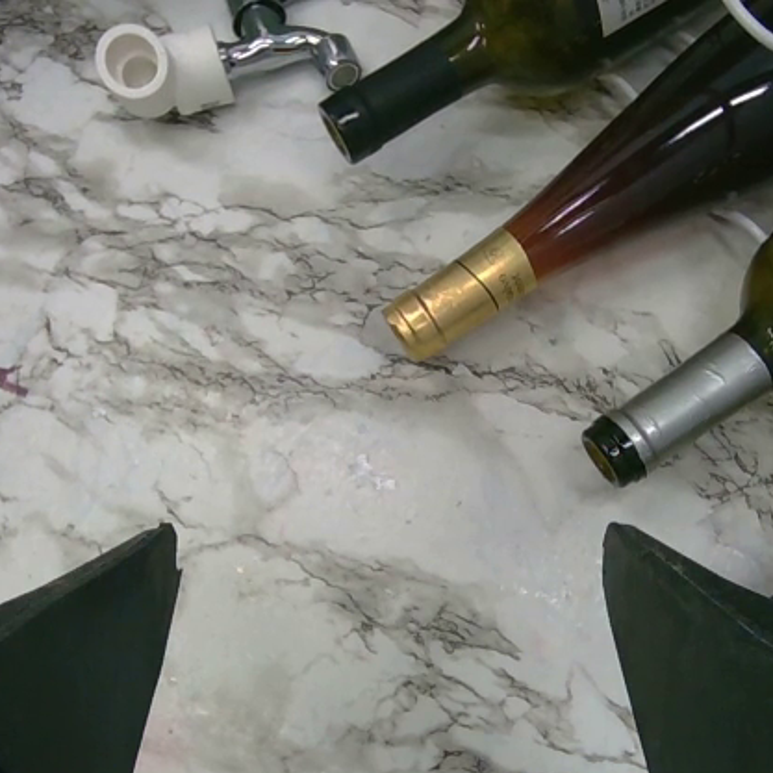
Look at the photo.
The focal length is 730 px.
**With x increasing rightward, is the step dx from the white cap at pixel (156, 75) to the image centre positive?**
yes

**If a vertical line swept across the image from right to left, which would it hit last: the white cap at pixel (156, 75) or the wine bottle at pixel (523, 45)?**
the white cap

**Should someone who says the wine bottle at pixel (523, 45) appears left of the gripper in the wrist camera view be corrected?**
yes

